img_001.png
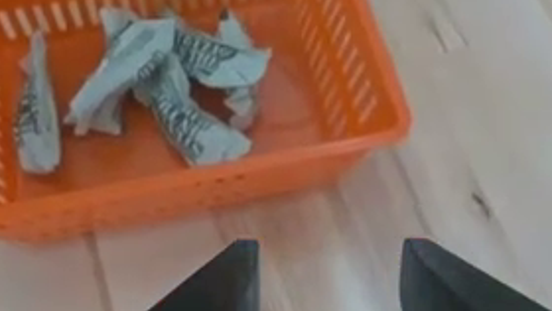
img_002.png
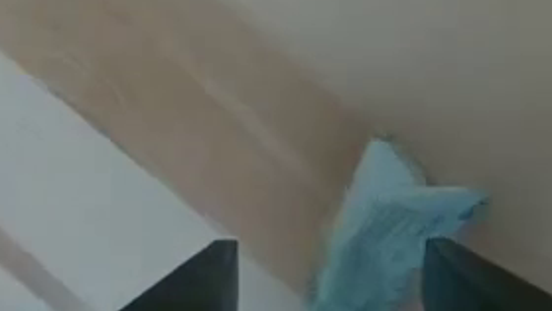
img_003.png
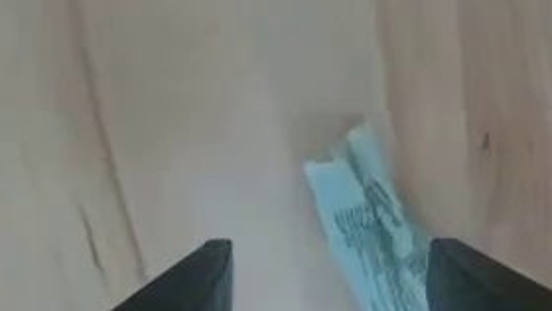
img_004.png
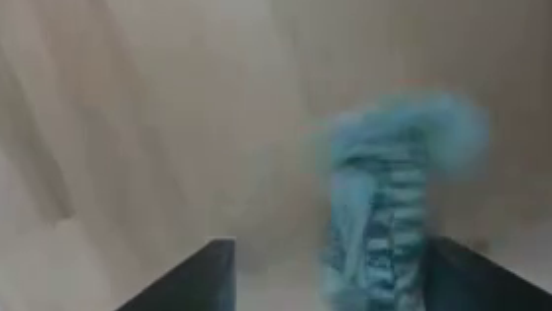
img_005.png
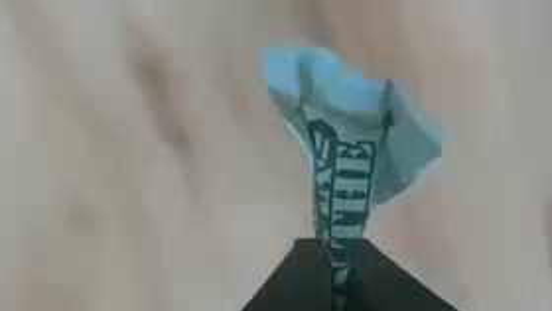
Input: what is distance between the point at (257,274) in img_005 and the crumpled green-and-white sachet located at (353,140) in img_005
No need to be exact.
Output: roughly 0.09 metres
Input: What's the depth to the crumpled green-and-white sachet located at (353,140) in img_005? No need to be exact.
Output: roughly 0.11 metres
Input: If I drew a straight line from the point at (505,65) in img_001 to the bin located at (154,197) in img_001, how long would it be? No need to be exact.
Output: roughly 0.17 metres
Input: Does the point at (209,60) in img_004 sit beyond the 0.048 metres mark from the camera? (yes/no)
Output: yes
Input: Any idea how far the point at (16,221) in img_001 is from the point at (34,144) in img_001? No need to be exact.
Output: roughly 0.06 metres
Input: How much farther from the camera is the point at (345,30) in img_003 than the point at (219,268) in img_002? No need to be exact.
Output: 0.04 metres
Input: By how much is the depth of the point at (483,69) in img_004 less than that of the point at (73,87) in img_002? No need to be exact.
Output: 0.03 metres
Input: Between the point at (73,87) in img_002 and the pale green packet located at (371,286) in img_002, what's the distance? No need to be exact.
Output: roughly 0.07 metres
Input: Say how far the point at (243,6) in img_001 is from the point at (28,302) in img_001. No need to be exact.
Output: roughly 0.15 metres
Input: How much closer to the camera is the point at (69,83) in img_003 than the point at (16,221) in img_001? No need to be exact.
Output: 0.06 metres
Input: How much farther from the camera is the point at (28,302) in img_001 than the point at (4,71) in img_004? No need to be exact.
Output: 0.12 metres
